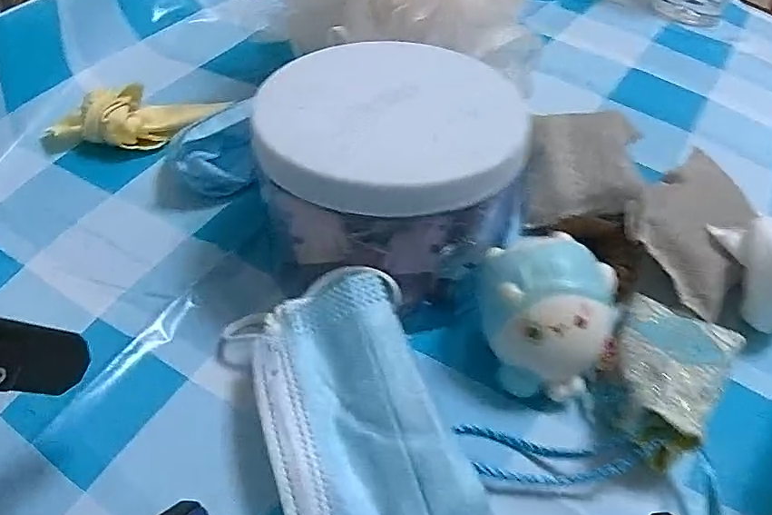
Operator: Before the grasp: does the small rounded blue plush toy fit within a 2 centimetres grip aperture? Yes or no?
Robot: no
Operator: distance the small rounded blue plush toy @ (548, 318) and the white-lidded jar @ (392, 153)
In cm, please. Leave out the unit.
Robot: 7.3
